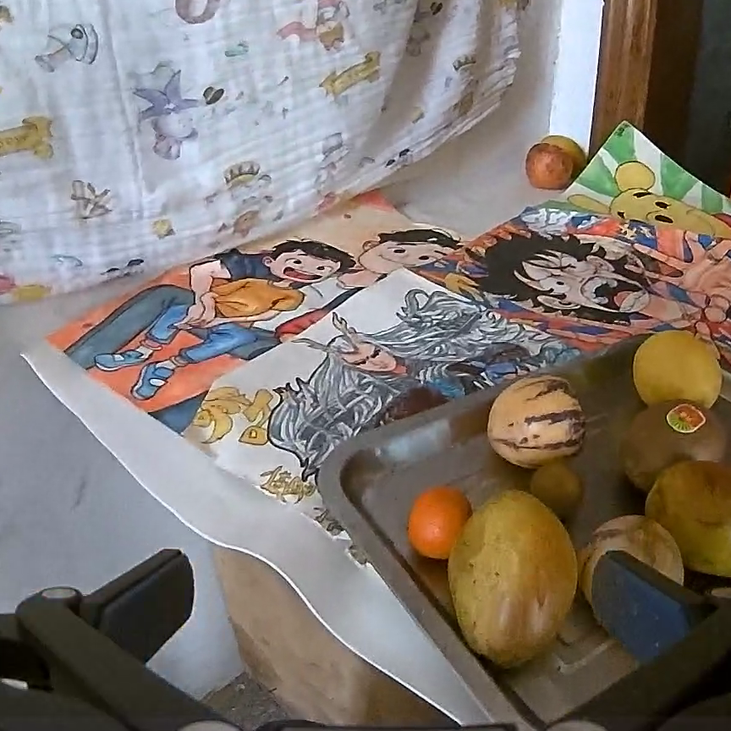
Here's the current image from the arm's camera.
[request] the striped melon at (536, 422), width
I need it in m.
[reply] 0.053 m
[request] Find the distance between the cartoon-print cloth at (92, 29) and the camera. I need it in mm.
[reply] 337 mm
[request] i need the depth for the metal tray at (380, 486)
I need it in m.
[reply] 0.330 m
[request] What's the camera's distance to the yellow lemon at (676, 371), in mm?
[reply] 366 mm
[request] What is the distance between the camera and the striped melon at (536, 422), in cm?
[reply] 31.7 cm
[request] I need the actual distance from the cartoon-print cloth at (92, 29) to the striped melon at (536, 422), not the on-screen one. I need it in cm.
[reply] 38.6 cm
